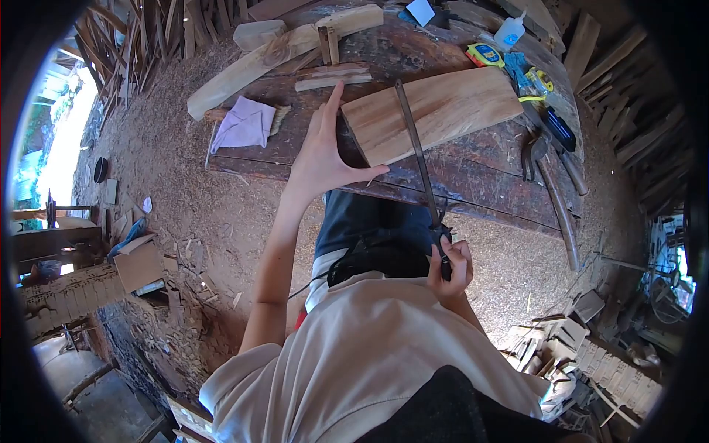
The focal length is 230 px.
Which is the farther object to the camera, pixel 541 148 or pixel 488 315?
pixel 488 315

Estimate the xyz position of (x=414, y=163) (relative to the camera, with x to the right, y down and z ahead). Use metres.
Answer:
(0.087, -0.095, 0.331)

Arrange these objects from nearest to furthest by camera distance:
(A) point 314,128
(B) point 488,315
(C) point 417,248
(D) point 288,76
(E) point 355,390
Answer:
(E) point 355,390 < (A) point 314,128 < (D) point 288,76 < (C) point 417,248 < (B) point 488,315

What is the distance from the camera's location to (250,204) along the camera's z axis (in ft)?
3.866

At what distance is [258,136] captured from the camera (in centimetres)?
29.4

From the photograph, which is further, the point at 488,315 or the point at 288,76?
the point at 488,315

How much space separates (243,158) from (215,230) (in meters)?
1.101

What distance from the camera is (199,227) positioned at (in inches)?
45.69

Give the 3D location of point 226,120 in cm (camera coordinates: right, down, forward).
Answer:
(-21.4, -17.1, 29.5)

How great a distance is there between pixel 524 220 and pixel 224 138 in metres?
0.541

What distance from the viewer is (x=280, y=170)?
0.324m

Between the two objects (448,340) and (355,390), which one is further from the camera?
(448,340)

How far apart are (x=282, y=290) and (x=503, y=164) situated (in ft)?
1.459

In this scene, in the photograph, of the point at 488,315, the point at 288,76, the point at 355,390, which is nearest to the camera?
the point at 355,390

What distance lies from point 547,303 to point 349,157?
6.452 ft

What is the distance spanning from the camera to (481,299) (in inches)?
48.84

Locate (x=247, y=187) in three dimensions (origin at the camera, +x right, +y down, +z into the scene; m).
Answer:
(-0.635, -0.216, 1.181)

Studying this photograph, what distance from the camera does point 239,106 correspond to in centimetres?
29.2

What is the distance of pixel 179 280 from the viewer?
1.189 meters

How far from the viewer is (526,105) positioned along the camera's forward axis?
0.324 m

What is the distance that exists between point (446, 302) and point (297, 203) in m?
0.277

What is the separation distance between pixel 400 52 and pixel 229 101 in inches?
12.60

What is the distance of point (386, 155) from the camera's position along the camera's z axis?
0.289 m
